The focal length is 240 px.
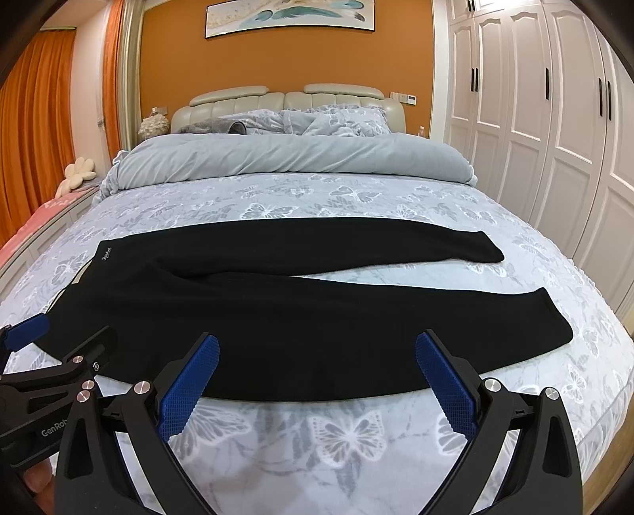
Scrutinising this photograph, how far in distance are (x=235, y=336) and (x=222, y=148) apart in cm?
88.7

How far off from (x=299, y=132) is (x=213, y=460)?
136.4 centimetres

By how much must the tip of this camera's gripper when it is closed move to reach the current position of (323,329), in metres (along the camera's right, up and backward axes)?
(0.005, -0.034, -0.145)

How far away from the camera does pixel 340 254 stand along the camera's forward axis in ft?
1.29

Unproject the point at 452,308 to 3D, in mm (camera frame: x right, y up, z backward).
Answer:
(186, -58, -302)

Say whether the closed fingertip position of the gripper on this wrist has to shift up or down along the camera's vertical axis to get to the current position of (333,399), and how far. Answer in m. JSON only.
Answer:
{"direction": "down", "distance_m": 0.088}

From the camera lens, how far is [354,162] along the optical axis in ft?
2.80

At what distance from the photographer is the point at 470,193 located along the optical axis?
77.8 centimetres

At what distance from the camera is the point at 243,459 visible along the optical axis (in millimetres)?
155

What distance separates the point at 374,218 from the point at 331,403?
1.248 feet

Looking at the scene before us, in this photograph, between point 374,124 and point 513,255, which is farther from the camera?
point 374,124

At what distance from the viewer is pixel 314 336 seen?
26.5 cm

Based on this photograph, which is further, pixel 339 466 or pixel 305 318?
pixel 305 318

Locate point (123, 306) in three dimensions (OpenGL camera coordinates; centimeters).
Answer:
(-28.2, -5.7, -27.0)

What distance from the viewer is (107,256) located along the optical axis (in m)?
0.38

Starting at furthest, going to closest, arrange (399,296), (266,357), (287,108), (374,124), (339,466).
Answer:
(287,108)
(374,124)
(399,296)
(266,357)
(339,466)

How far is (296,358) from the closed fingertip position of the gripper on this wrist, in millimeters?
129

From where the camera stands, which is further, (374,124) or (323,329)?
(374,124)

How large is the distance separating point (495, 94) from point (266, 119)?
1.61 metres

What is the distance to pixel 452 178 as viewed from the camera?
86.2cm

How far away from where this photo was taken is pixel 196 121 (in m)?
1.42

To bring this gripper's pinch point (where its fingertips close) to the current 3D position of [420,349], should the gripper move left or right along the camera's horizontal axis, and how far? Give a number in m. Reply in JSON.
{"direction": "right", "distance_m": 0.048}

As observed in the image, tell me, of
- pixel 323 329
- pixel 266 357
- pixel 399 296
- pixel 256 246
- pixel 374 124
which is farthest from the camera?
pixel 374 124

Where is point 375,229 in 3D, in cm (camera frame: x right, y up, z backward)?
(10.8, 6.9, -45.4)

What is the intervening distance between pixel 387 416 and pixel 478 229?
0.53 metres

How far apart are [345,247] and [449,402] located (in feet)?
1.13

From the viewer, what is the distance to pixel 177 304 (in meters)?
0.29
